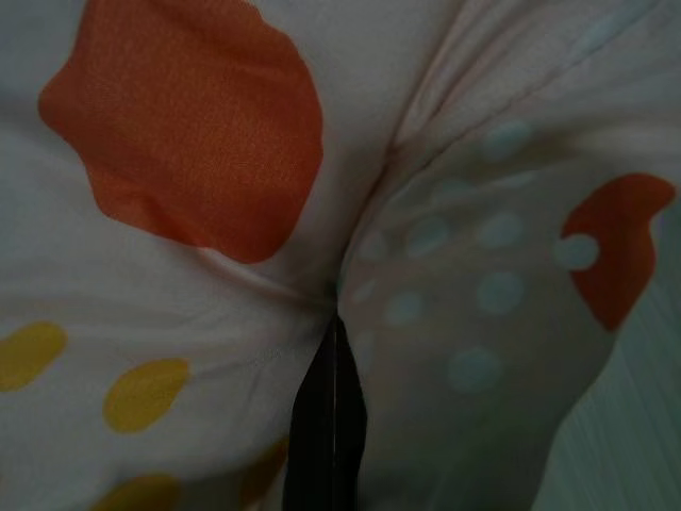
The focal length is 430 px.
> Can you tell how far point (43,487) is from the camera? Give it in cm. Roughly is fine. Return JSON.
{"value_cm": 8}
> Can you tell how far point (363,230) is from the camera? Give it in cm. Roughly is fine. Return JSON.
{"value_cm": 9}
> Can you tell how far point (341,396) is from the camera? Give it in cm. Roughly is fine. Return JSON.
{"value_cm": 7}
> Can you tell how far point (372,433) is from the camera? Give it in cm. Roughly is fine. Return JSON.
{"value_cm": 7}
> Can you tell how far point (132,152) is from the camera? Give it in cm. Roughly is fine. Return JSON.
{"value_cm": 9}
